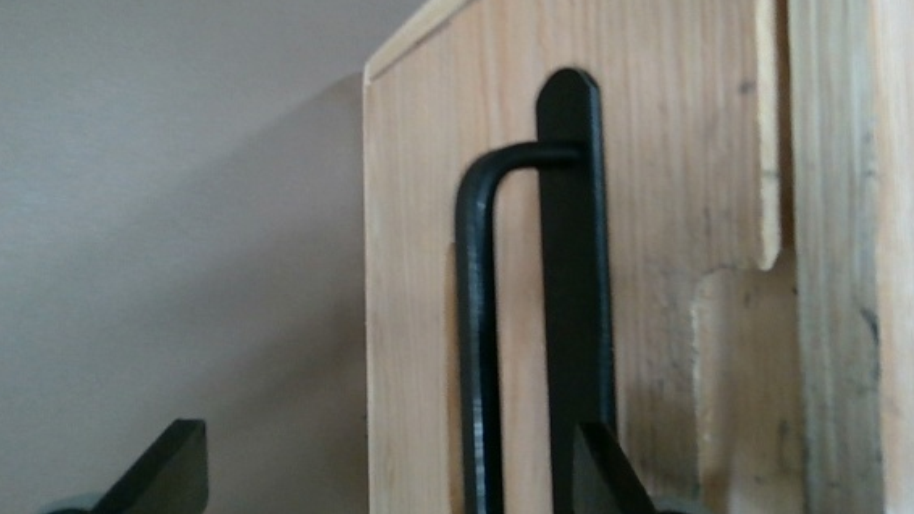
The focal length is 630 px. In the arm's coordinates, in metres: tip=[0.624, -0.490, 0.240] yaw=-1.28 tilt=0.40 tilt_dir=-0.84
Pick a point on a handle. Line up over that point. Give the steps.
Handle: at (477, 319)
Going straight down, the gripper lands at: (277, 288)
Offset right in the picture ≈ 0.019 m
Offset up in the picture ≈ 0.022 m, after correcting for the viewing angle (in raw pixels, the point is below the landing spot)
Picture right, in the arm's axes = (cos(yaw), sin(yaw)) = (cos(-1.28), sin(-1.28)) = (0.287, -0.958)
Picture up, in the arm's axes = (-sin(yaw), cos(yaw)) = (0.958, 0.287)
Move = offset right × picture right + offset up × picture up = 0.019 × (0.287, -0.958) + 0.022 × (0.958, 0.287) = (0.027, -0.012) m
Target = tip + move = (0.624, -0.490) + (0.027, -0.012) = (0.651, -0.502) m
Length of the move = √(0.027² + (-0.012)²) = 0.030 m
Lined up already (within 0.02 m)? 0.030 ≥ 0.02, so no
